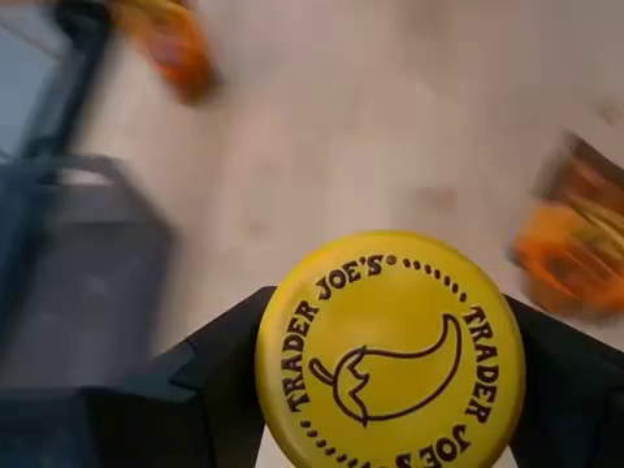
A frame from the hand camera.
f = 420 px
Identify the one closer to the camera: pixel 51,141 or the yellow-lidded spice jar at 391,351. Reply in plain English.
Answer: The yellow-lidded spice jar at 391,351, by the look of it.
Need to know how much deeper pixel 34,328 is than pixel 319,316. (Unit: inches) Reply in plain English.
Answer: It's 10.4 inches deeper.
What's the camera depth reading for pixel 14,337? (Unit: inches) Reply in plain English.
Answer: It's roughly 13.3 inches from the lens.
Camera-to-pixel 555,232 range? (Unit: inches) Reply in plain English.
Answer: I'd say 8.7 inches.
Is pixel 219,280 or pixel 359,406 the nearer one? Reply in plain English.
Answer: Pixel 359,406 is the nearer one.
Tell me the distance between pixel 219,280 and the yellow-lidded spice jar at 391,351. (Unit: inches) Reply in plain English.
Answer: Straight line: 10.4 inches.
